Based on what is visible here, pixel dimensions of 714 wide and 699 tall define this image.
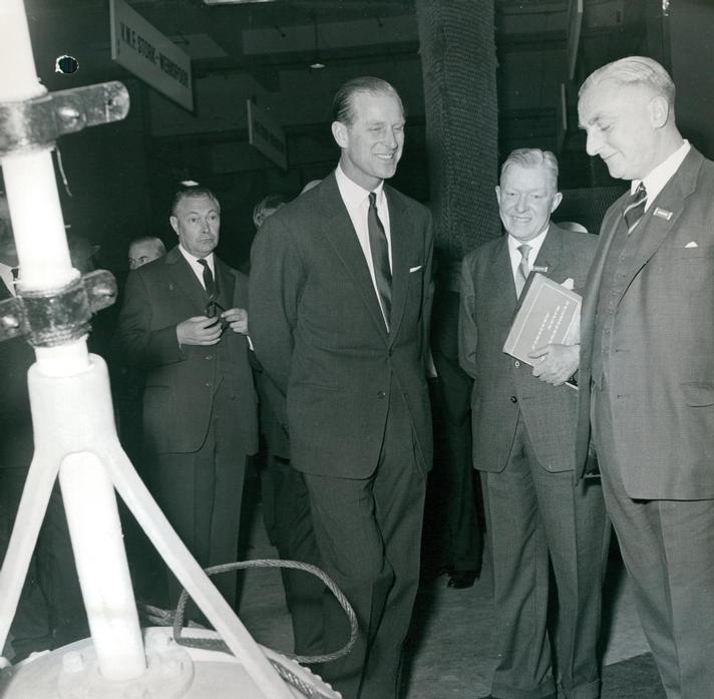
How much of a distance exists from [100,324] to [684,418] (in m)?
3.05

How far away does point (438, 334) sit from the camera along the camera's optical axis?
3.79 m

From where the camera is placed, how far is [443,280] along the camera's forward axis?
3.87m

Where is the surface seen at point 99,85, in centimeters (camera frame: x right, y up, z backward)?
(-25, 26, -87)

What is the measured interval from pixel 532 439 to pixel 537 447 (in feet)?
0.09

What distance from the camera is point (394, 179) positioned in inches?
667

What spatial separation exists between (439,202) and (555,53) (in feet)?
35.7

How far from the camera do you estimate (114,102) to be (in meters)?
0.88

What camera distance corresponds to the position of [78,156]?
11.8m

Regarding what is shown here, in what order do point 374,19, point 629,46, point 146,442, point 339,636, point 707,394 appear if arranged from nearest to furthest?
point 707,394
point 339,636
point 146,442
point 629,46
point 374,19

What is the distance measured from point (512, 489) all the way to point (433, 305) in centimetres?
114

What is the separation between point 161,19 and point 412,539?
33.6 feet

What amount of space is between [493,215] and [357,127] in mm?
1538

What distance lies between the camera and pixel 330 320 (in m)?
2.75

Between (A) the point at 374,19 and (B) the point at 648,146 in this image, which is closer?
(B) the point at 648,146

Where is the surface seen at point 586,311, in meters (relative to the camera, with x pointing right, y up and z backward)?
(0.64, 0.11, -2.47)

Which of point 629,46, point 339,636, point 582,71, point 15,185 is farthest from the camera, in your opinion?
point 582,71

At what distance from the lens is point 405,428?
2799mm

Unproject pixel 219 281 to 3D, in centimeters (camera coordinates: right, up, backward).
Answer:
(-59, 29, -379)

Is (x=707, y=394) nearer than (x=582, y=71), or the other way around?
(x=707, y=394)

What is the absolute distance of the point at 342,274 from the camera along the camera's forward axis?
274 cm

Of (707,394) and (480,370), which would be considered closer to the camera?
(707,394)

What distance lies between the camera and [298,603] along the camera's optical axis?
10.7 feet
